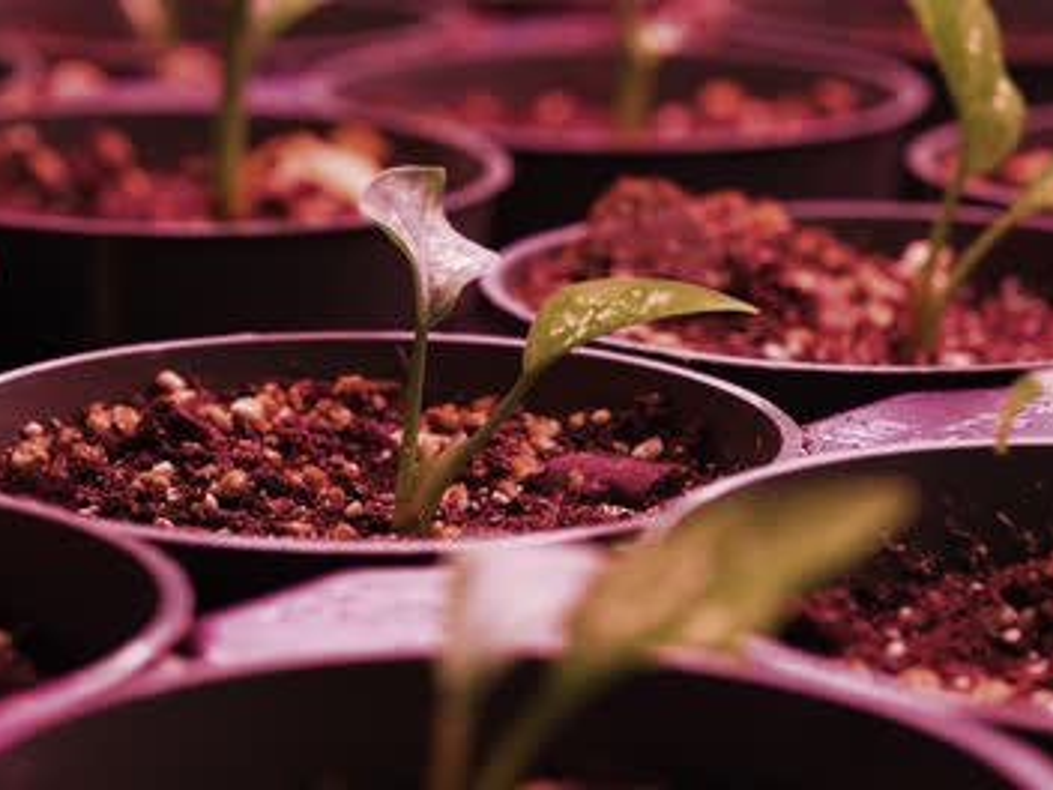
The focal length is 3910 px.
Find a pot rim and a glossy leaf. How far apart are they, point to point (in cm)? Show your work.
Pot rim: pixel (318, 546), depth ≈ 48.5 cm
Glossy leaf: pixel (614, 312), depth ≈ 51.8 cm
Gap in the image plane ≈ 4.8 cm
Depth gap = 51.8 − 48.5 = 3.3 cm
Straight-line distance = √(gap in the image plane² + depth gap²) = √(4.8² + 3.3²) = 5.8 cm
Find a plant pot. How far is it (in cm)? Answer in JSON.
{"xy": [330, 357], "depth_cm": 58.8}
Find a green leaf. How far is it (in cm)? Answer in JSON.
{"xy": [734, 567], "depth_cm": 39.8}
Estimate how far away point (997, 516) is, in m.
0.52
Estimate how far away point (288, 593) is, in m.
0.48
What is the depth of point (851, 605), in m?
0.50
